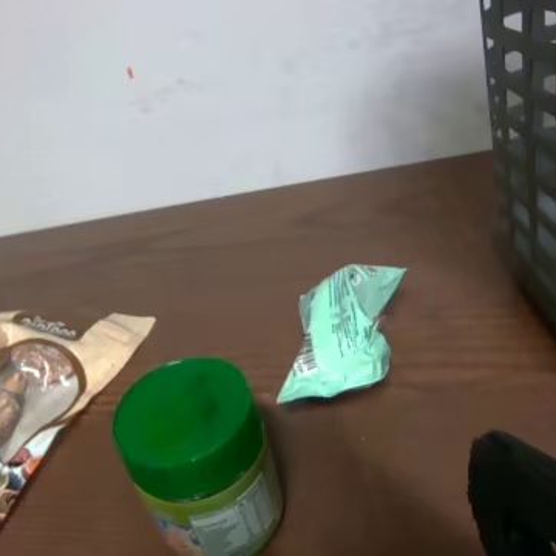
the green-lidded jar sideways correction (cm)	left: 1.3
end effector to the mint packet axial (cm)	17.1
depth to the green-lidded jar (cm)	21.2
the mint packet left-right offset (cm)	right: 6.9
